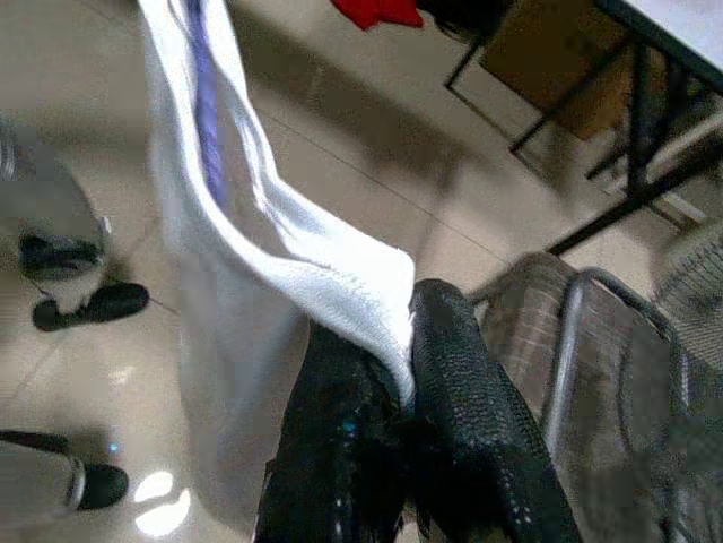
- camera to point (x=339, y=303) distance pls
Reply in plain English.
- I'd estimate 6.5 cm.
- Need the farther of point (x=299, y=136) and point (x=654, y=40) from the camera. Reply in plain English.
- Point (x=299, y=136), it's more distant.
- Camera distance of point (x=346, y=148)? Reply in plain English.
- 115.0 cm.
- Find the real distance, not the image one, between point (x=78, y=281) and point (x=339, y=303). Reply in plain English.
- About 61.9 cm, straight-line.
